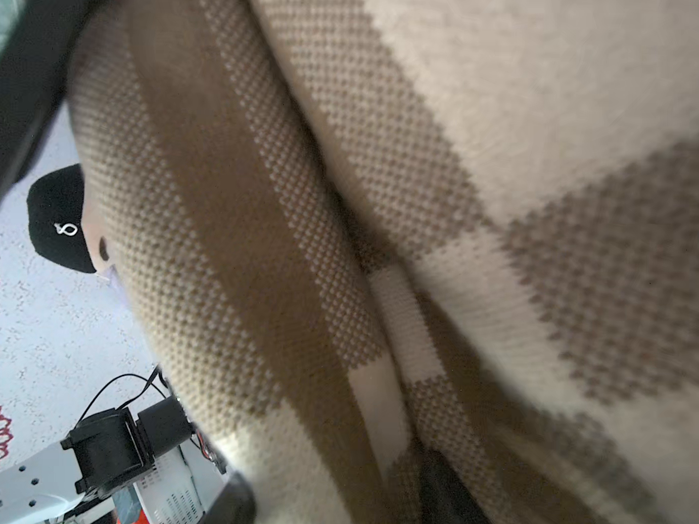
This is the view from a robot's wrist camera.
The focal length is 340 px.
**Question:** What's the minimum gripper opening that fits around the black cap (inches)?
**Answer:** 2.5

